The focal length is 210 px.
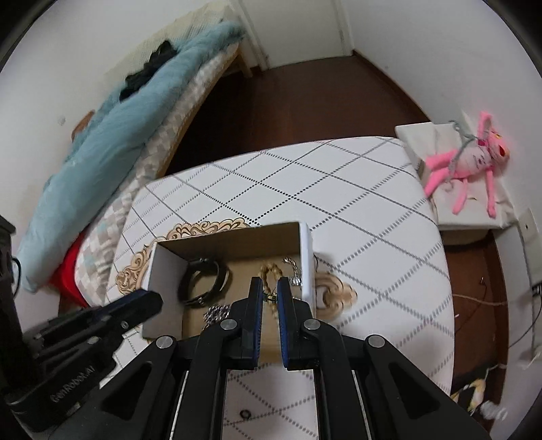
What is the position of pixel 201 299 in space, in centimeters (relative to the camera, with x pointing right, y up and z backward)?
(-8.1, -8.2, -23.1)

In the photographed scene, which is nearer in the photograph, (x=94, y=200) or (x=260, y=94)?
(x=94, y=200)

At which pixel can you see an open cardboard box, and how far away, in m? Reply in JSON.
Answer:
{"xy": [306, 257], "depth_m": 0.164}

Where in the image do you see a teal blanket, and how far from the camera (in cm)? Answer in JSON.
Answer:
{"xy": [112, 135], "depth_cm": 40.2}

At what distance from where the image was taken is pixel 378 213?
23.2 centimetres

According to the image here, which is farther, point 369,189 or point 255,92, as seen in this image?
point 255,92

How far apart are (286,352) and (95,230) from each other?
53.9 cm

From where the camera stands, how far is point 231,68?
1619 mm

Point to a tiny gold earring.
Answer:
(270, 298)

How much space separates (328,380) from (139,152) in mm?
656

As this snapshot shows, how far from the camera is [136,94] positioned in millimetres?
519

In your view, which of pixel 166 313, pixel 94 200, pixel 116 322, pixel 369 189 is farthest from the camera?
pixel 94 200

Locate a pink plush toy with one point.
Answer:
[464, 166]

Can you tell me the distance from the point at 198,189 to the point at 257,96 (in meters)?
1.398

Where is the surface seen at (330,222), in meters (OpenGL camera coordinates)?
(0.074, 0.009, -0.249)

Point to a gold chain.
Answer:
[271,270]

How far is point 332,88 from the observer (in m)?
1.160

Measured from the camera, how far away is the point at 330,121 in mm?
1001

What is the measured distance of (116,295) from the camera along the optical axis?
30.7cm

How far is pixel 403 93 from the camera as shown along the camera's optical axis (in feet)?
2.849

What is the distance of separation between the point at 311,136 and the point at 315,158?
78.7 centimetres

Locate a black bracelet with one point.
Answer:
(203, 281)

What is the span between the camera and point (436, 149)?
49.9cm
